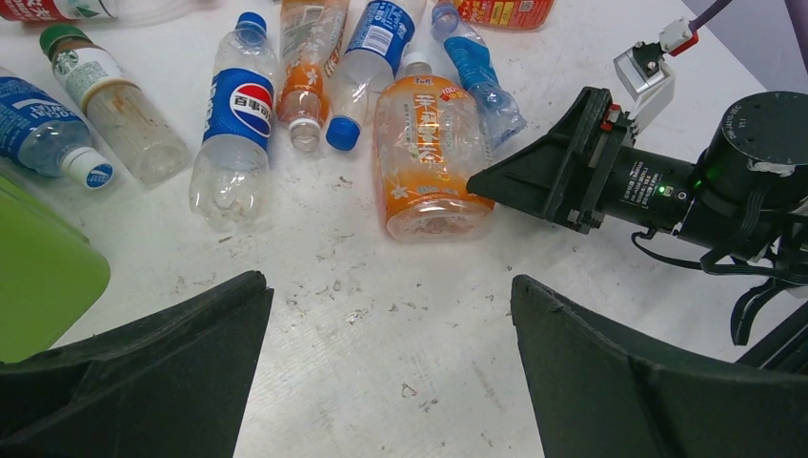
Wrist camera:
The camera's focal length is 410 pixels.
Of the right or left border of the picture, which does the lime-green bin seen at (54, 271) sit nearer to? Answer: left
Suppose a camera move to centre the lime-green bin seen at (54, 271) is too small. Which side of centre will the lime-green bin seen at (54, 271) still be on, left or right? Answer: left
